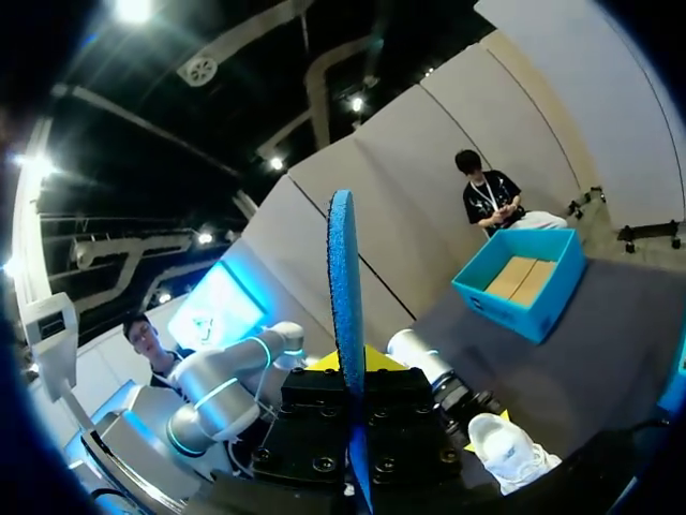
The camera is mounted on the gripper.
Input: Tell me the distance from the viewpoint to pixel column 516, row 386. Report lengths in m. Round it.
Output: 0.38 m
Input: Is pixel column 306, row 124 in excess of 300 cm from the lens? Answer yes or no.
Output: Yes
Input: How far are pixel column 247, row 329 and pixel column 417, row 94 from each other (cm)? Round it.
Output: 261 cm
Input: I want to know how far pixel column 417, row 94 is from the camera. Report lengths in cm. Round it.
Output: 154 cm
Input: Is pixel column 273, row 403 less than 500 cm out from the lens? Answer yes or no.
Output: Yes
